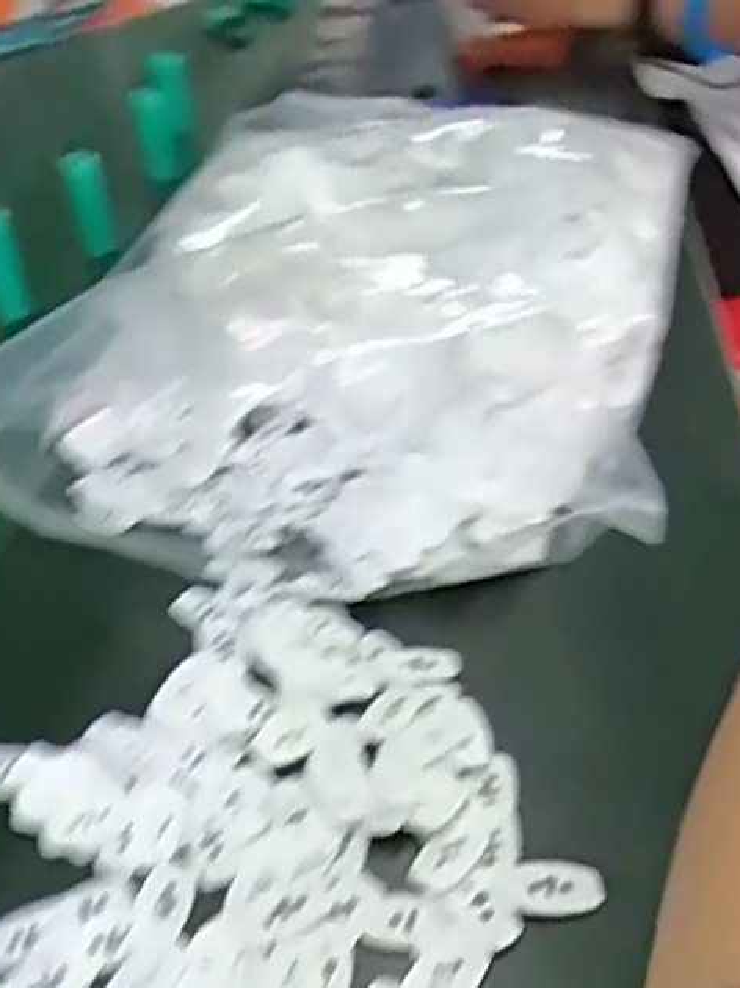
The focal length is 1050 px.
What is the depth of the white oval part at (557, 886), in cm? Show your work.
Endpoints: (510, 890), (605, 890)
Physical size ≈ 2.9 cm
Apparent size = 605 − 510 = 95 px
Depth = focal length × physical size / apparent size = 1050 × 2.9 / 95 = 32.1 cm
